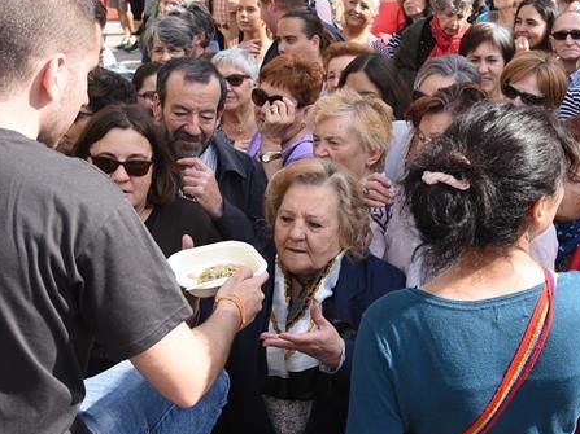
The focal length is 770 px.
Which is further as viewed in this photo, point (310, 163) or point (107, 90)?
point (107, 90)

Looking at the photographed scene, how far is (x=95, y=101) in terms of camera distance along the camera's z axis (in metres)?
3.91

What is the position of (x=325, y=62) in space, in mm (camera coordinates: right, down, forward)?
(225, -982, 4854)

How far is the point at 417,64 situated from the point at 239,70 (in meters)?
1.72

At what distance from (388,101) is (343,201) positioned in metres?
1.58

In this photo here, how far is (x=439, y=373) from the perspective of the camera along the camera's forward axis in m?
1.63

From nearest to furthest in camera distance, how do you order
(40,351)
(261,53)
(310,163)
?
(40,351), (310,163), (261,53)

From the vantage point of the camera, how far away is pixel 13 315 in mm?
1394

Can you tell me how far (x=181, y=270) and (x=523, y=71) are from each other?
2.09 meters

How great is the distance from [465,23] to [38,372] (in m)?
4.40

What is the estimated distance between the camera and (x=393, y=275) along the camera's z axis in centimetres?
264

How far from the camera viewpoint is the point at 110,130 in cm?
290

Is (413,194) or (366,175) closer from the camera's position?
(413,194)

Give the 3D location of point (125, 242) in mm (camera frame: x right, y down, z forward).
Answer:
(-287, 43, 1411)

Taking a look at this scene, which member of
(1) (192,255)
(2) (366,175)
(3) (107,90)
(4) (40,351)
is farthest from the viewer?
(3) (107,90)

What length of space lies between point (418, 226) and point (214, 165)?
6.59 ft

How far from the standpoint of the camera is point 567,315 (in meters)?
1.67

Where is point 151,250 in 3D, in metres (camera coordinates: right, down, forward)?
(-0.25, 0.06, 1.47)

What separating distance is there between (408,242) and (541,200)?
122 centimetres

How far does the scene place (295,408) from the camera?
2.53 m

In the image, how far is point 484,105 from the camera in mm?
1739

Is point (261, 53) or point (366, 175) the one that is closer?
point (366, 175)

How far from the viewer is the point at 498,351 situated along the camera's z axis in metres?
1.63
